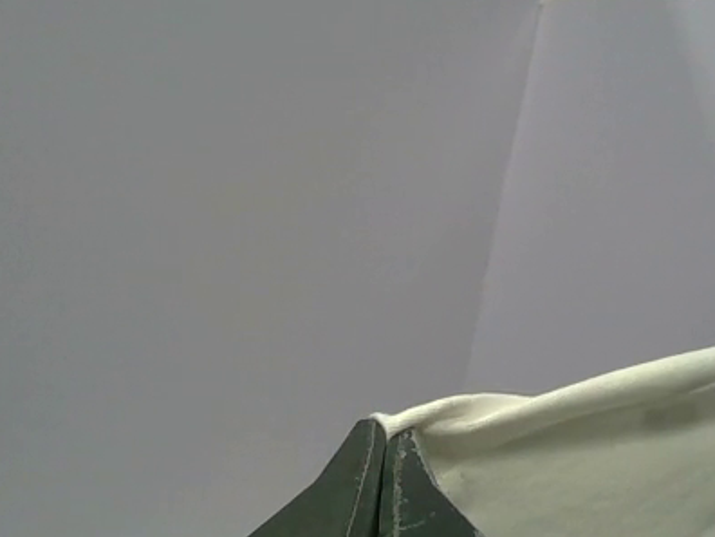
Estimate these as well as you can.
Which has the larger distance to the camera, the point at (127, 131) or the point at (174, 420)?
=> the point at (174, 420)
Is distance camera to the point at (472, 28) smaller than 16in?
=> no
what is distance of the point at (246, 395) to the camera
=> around 32.7in
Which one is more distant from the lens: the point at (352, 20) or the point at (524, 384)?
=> the point at (524, 384)
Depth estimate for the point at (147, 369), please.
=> around 29.2in
